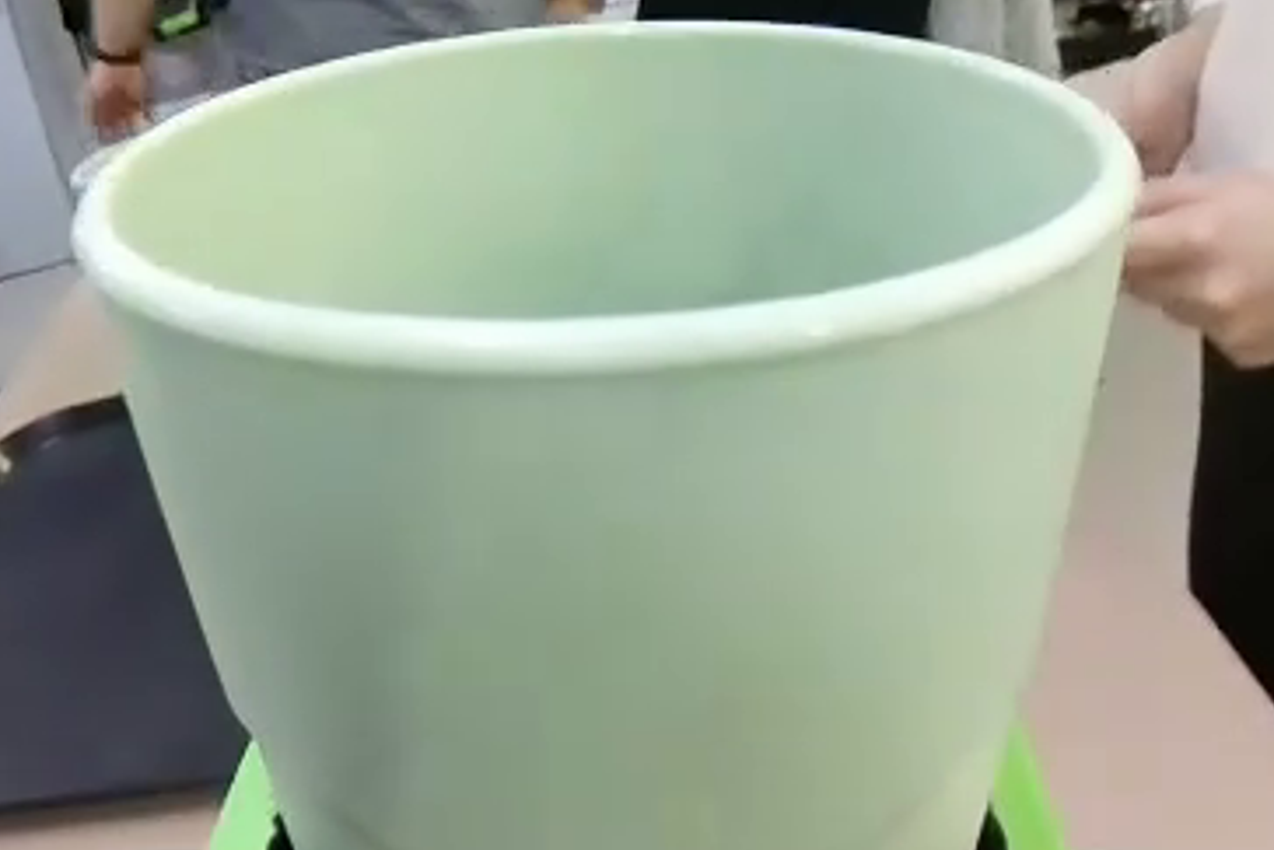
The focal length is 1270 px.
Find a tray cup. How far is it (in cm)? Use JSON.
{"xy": [614, 386], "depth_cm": 6.2}
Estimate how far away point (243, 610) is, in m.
0.082
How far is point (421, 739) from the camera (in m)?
0.079
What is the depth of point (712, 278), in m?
0.132
